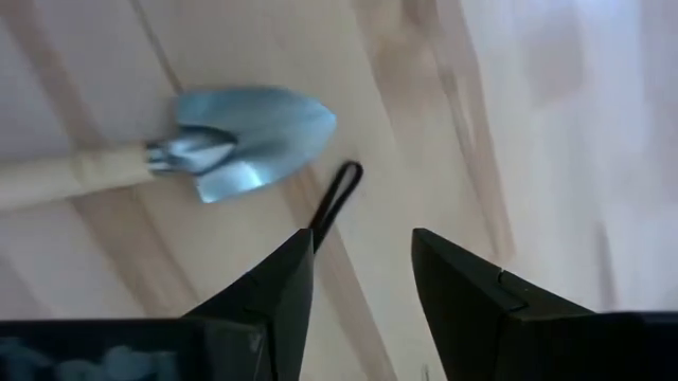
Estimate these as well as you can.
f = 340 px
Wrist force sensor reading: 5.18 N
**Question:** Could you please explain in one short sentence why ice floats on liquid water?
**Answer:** Ice floats because it is less dense than liquid water.

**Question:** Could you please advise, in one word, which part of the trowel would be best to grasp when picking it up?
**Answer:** Handle.

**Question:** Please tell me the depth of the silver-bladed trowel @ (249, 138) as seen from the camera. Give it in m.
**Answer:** Approximately 0.156 m.

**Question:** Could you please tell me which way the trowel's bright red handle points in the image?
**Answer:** It's pale wood, pointing left.

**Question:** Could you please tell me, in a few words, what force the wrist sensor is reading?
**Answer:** It reads 5.18 N.

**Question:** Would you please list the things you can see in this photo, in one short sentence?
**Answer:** I can see a small trowel, a thin black loop, two dark gripper fingers, a dark item with pale shapes at the lower left, and a wooden surface.

